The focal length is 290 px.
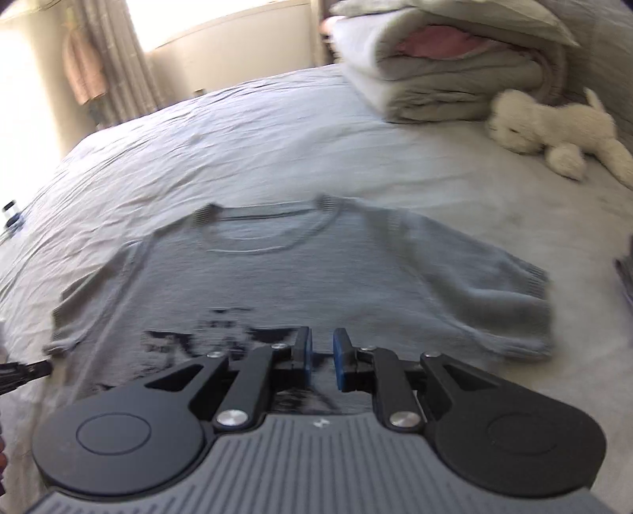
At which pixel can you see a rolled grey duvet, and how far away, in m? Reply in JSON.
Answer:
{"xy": [454, 71], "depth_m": 0.469}

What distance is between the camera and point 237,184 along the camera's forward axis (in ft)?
1.496

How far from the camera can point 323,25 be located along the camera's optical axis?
5.154 feet

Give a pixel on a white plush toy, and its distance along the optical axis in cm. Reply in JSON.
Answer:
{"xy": [545, 126], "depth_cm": 33.8}

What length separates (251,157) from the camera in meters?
0.520

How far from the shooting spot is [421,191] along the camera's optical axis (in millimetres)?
366

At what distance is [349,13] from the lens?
0.670 metres

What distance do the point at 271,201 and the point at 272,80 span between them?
990mm

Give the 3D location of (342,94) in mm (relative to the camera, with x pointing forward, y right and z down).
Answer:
(742, 67, -479)

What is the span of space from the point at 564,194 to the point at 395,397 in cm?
44.9

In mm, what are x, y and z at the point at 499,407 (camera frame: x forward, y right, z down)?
(52, 42, 34)

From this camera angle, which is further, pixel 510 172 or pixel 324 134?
pixel 324 134

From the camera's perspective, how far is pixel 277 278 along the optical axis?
0.970 feet

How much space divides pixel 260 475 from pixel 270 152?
0.544m

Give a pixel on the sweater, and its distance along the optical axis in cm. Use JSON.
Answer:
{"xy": [317, 276], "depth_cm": 29.0}

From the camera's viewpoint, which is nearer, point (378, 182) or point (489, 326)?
point (489, 326)

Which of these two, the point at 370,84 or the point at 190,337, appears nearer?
the point at 190,337

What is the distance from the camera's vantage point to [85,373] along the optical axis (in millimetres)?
239

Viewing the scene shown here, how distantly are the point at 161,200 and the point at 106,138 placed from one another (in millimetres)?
1121

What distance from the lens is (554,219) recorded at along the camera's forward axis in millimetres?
291
